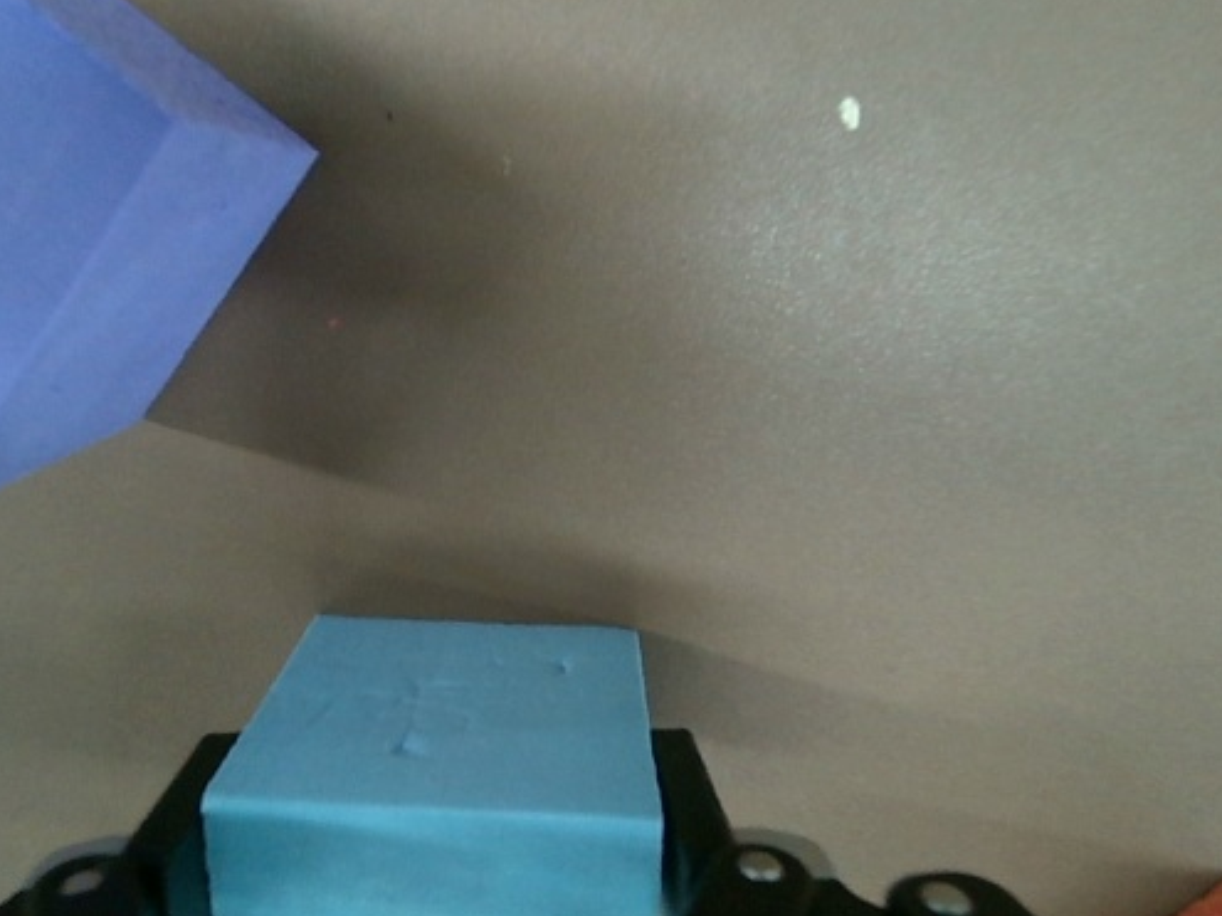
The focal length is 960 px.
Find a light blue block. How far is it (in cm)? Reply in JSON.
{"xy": [435, 813], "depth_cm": 12.2}
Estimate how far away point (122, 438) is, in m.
0.177
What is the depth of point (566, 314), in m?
0.166
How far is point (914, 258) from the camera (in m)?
0.160
